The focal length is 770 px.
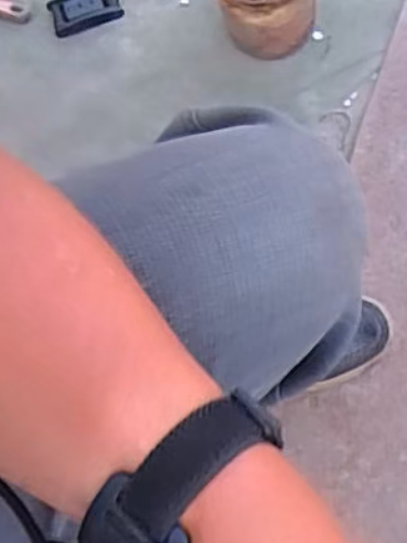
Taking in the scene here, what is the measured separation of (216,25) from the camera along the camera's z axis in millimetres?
942

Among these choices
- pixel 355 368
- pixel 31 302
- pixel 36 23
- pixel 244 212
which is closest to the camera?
pixel 31 302

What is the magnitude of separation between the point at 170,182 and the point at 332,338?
11.9cm

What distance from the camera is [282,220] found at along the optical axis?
0.34 meters

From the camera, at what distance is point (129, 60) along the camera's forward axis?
0.94 meters

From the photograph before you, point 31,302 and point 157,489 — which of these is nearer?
point 157,489

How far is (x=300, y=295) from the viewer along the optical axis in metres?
0.34

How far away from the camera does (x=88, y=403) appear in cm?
26.7

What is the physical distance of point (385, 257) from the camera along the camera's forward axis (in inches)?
32.65

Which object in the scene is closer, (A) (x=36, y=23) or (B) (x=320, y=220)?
(B) (x=320, y=220)

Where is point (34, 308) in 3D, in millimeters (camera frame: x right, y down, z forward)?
(-59, 13, 280)

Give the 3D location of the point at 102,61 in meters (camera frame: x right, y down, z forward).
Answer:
(-0.123, -0.259, 0.949)

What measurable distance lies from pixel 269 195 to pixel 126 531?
0.494 feet

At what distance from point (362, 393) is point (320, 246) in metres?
0.49

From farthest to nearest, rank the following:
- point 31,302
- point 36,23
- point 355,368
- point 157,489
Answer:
point 36,23 → point 355,368 → point 31,302 → point 157,489

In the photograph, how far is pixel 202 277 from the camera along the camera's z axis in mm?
334

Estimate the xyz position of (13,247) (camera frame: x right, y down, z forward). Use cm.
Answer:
(-6.8, -0.9, 28.8)

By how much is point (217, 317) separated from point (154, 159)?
0.08 metres

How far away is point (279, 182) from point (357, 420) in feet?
1.67

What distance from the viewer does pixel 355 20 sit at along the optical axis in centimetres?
89.6

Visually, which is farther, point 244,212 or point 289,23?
point 289,23

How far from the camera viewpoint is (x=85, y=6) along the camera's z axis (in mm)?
949

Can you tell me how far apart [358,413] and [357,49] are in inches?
16.55
